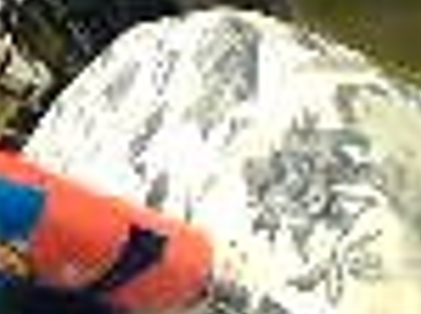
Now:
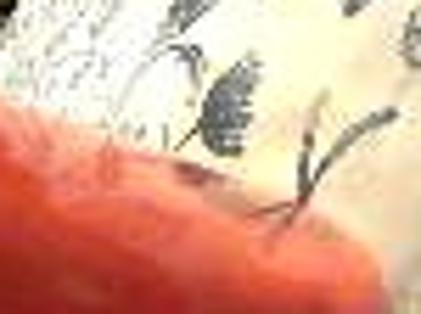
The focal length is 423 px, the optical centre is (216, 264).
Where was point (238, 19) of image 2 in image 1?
[162, 146]
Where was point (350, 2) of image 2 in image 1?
[205, 131]
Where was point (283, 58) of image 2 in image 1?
[180, 162]
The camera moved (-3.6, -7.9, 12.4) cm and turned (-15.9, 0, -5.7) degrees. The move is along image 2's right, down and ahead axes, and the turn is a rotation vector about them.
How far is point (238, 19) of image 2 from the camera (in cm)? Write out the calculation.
Same point in image 1: (162, 146)
Lens distortion: too large to triangulate
Estimated depth ≈ 15.0 cm
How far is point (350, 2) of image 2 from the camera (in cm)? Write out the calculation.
Same point in image 1: (205, 131)
Lens distortion: too large to triangulate
Estimated depth ≈ 11.4 cm
